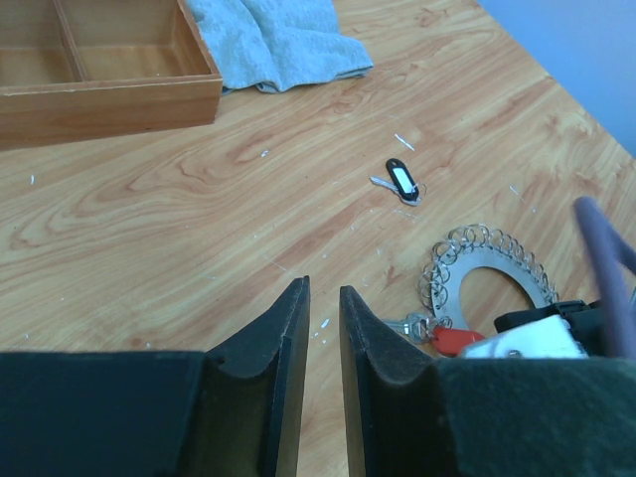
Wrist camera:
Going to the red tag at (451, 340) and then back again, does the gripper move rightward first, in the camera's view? yes
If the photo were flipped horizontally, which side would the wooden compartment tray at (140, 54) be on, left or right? right
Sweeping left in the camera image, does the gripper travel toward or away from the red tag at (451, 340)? away from
